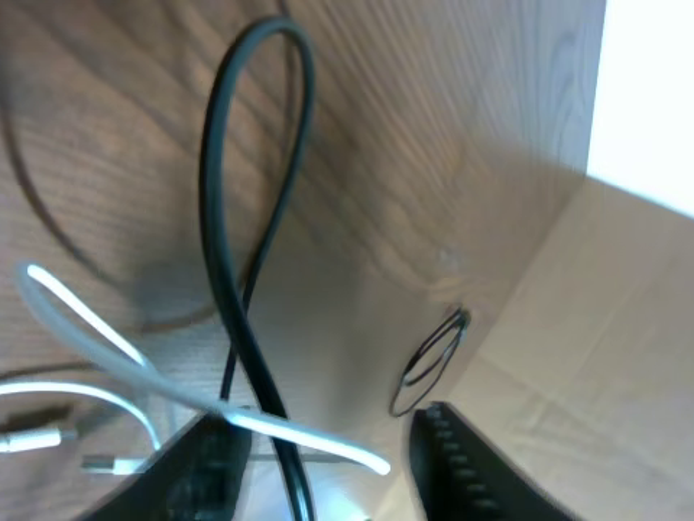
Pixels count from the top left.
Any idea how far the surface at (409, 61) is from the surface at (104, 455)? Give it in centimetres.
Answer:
24.8 centimeters
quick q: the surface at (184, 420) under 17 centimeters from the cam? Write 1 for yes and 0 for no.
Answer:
0
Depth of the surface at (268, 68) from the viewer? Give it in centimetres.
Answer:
17.8 centimeters
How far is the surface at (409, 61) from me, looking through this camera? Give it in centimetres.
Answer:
25.2 centimeters
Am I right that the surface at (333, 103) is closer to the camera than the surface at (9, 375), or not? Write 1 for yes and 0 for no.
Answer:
0
